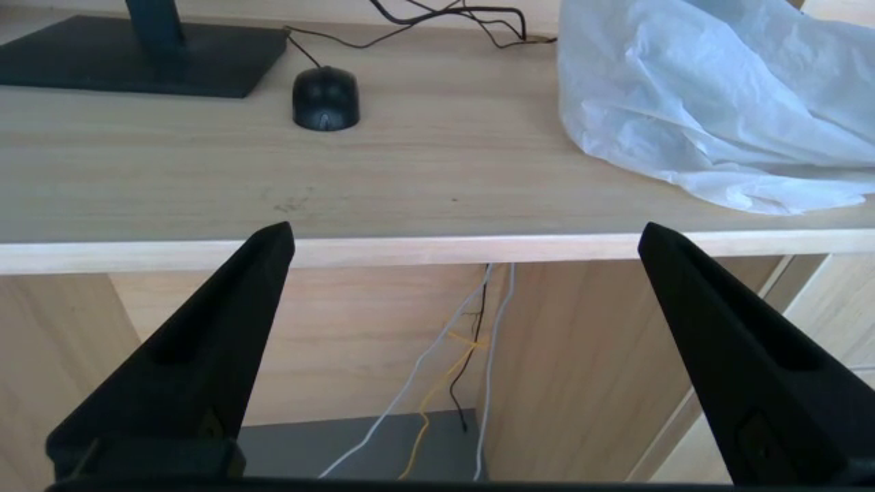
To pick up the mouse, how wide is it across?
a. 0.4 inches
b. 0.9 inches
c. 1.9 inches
c.
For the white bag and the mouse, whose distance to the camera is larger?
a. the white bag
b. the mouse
b.
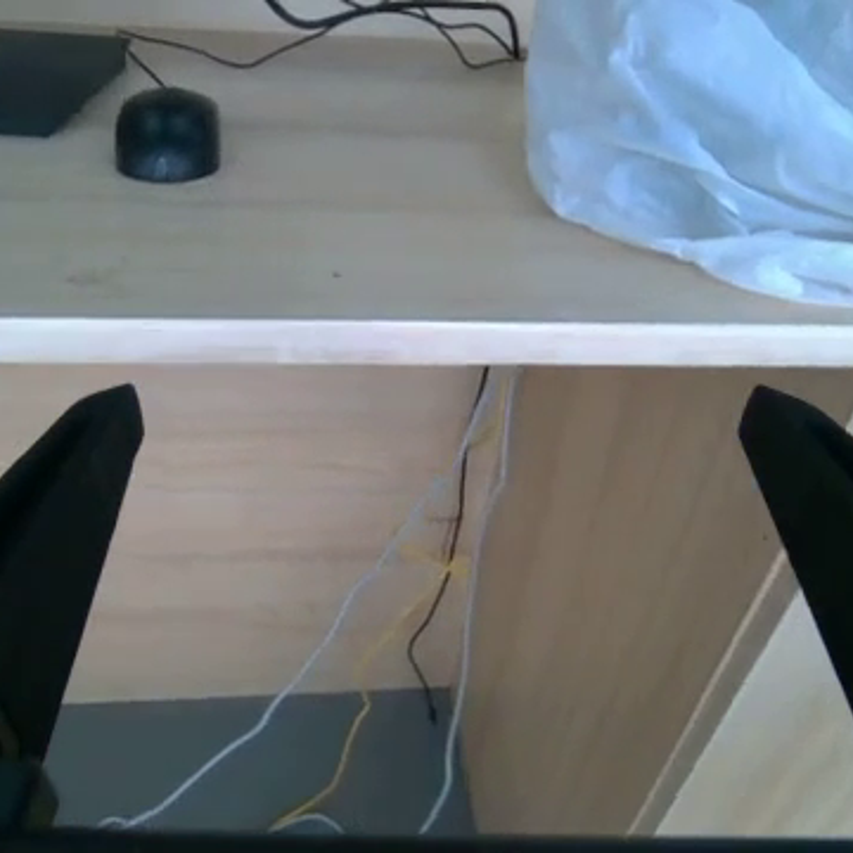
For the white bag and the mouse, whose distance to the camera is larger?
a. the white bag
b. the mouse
b.
